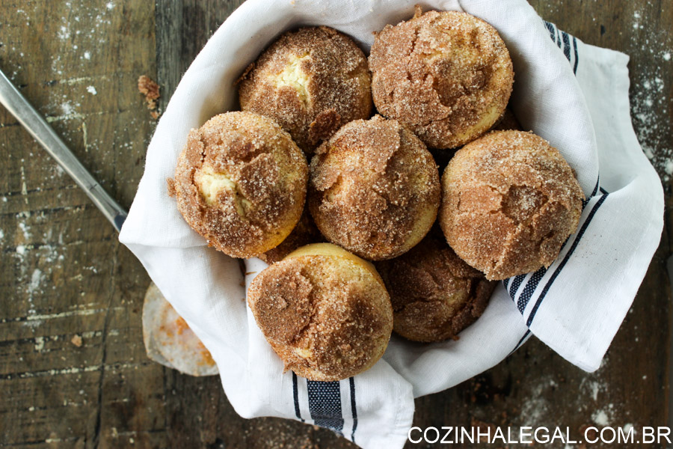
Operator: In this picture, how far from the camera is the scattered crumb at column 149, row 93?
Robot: 0.398 m.
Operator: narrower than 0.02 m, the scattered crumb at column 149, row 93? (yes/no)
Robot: Yes.
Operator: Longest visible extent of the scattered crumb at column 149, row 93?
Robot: 0.028 m.
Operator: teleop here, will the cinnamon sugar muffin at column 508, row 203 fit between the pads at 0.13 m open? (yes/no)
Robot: Yes.
